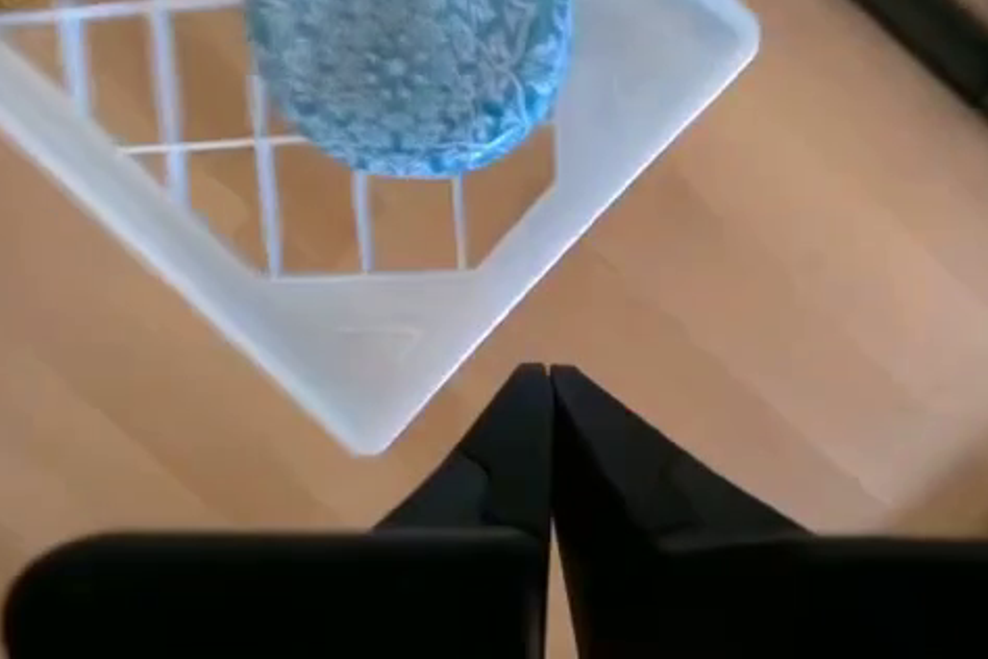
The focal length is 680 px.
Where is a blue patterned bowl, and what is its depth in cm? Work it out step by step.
Location: (411, 21)
Opposite edges: (253, 43), (570, 43)
Span in the image = 570 - 253 = 317 px
Actual span ≈ 6.0 cm
Depth = focal length * actual span / span in the image = 680 * 6.0 / 317 = 12.9 cm
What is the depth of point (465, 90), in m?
0.126
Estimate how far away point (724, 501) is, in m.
0.065
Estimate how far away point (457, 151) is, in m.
0.129
